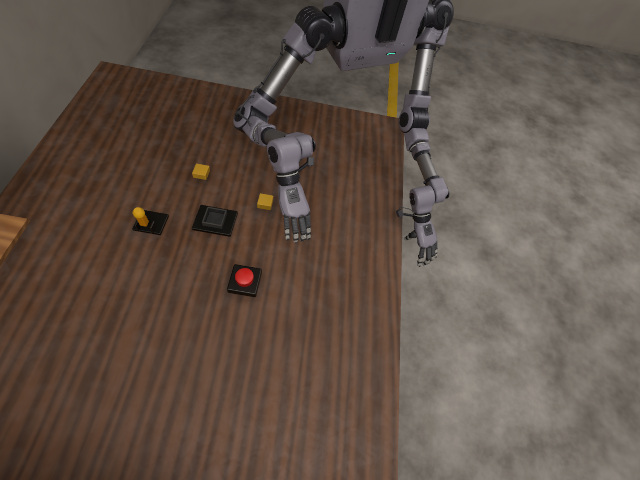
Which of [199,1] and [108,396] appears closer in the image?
[108,396]

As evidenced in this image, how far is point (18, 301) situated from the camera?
102.2cm

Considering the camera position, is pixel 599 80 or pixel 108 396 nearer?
pixel 108 396

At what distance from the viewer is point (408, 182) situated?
2.567 m

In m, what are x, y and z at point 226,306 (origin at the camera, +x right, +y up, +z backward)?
(-0.281, -0.200, -1.087)

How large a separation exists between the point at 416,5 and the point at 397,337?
103.2cm

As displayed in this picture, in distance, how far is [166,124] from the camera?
142.8 centimetres

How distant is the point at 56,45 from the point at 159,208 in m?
1.640

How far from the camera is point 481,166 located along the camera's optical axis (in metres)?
2.737

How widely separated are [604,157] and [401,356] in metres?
2.521

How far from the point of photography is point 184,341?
40.21 inches

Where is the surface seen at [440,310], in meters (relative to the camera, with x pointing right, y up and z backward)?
(0.699, -0.409, -2.095)

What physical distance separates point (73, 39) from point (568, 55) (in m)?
4.381

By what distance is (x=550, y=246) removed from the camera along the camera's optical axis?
242.9cm

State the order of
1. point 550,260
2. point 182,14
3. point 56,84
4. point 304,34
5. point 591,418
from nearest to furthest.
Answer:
point 304,34 < point 591,418 < point 56,84 < point 550,260 < point 182,14

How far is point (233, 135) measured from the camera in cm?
144.1

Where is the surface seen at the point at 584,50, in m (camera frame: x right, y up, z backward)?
(2.785, 1.995, -3.804)

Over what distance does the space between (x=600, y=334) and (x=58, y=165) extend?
2846 millimetres

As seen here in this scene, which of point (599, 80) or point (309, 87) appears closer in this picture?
point (309, 87)

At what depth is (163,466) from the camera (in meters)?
0.870

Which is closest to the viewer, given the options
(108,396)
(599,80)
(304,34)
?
(108,396)

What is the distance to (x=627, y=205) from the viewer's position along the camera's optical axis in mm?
2714

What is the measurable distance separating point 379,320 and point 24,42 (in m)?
2.259
